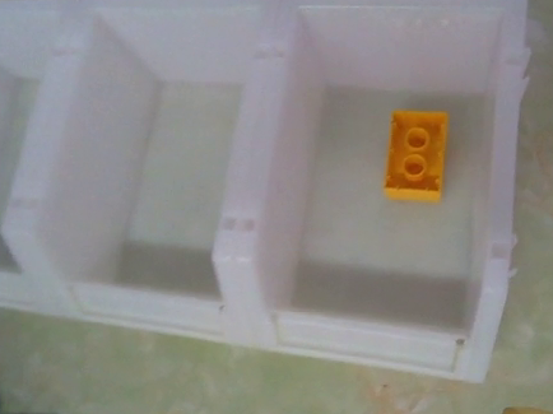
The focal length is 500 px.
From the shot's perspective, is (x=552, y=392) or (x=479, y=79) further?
(x=479, y=79)

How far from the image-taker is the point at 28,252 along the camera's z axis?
10.92 inches

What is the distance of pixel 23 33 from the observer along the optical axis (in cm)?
33.9

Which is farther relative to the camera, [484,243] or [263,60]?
[263,60]

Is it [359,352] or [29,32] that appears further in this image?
[29,32]

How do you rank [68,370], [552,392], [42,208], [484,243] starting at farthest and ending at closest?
[68,370], [42,208], [552,392], [484,243]

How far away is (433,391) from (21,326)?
0.897 ft

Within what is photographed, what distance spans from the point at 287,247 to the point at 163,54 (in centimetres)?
15.0

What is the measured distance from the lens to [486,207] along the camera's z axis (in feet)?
0.70

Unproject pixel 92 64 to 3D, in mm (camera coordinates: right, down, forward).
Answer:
(-103, -80, 299)

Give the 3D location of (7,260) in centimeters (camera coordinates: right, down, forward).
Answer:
(-18.7, 3.8, 36.4)

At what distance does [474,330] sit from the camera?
21.0 cm

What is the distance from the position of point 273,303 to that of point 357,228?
73 mm

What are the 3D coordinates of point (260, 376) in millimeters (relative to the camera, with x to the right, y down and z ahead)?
(-9, 100, 290)

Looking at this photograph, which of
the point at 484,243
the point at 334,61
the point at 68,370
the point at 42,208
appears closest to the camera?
the point at 484,243

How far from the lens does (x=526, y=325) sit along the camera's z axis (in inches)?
9.98

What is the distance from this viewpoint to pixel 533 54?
0.30 m

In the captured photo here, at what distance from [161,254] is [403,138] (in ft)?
0.56

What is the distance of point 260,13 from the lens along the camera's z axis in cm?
26.6

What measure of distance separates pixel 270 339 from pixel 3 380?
0.20 meters

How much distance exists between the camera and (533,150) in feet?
0.92

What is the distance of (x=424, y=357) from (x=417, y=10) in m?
0.17

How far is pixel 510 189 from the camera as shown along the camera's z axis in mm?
203
